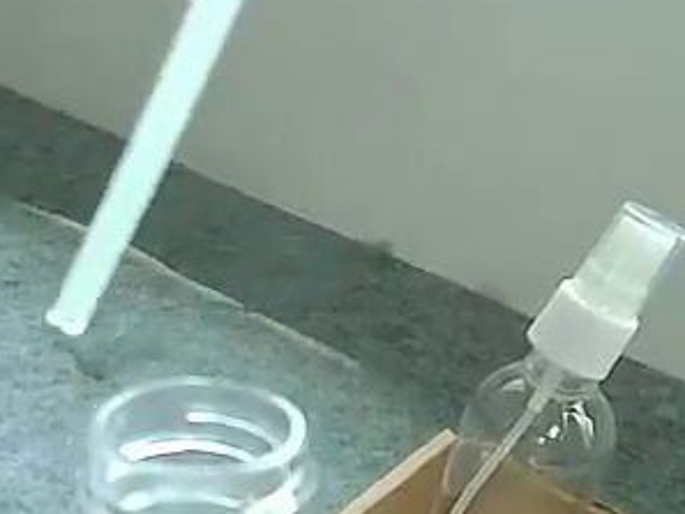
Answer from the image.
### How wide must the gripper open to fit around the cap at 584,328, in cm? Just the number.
1.8

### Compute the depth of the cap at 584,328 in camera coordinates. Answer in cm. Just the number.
26.0

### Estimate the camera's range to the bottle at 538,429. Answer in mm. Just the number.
280

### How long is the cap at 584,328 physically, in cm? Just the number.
4.3

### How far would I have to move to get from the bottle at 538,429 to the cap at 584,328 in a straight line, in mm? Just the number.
33

